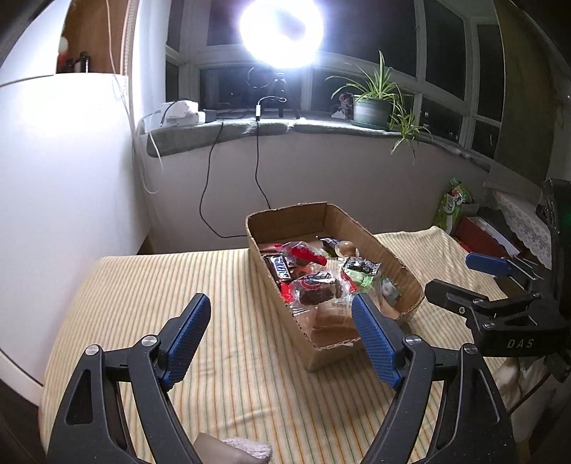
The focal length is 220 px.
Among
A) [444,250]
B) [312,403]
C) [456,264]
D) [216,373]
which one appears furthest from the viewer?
[444,250]

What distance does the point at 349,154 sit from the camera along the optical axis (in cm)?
63.8

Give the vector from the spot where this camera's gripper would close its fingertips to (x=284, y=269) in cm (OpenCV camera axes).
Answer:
(0.5, 1.3, 18.2)

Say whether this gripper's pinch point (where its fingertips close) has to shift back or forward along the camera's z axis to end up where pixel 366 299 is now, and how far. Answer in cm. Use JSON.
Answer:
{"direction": "back", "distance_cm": 2.5}

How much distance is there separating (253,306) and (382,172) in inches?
25.37

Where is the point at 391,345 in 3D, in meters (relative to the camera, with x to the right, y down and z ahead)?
(0.043, 0.043, 0.072)

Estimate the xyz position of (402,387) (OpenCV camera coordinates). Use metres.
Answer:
(0.039, 0.049, 0.050)

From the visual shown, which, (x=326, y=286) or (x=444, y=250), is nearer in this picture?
(x=326, y=286)

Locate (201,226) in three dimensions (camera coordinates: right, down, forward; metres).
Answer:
(-0.262, -0.034, 0.682)

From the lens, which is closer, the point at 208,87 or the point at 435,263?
the point at 435,263

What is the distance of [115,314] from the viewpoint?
0.242 metres

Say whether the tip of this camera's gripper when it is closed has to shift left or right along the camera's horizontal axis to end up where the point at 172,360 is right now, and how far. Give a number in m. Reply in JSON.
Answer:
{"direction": "left", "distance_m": 0.041}

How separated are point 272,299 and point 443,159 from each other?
0.879m

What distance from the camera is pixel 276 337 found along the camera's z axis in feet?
0.820

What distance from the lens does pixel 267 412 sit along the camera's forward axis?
0.555ft

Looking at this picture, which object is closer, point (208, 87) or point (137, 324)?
point (137, 324)

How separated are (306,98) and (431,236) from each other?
1138mm

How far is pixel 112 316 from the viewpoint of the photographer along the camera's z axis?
239 mm

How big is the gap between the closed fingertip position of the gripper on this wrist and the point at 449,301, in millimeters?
116

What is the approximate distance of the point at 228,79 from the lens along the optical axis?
41.94 inches

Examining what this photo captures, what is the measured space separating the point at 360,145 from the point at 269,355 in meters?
0.642

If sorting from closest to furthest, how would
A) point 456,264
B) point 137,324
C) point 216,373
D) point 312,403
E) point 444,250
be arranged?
point 312,403
point 216,373
point 137,324
point 456,264
point 444,250

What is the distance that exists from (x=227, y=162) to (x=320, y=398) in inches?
23.28

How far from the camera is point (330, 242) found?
1.179 feet

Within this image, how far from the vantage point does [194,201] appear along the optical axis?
632 millimetres

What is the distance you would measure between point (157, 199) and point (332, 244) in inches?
21.91

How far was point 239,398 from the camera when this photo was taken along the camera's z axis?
181 mm
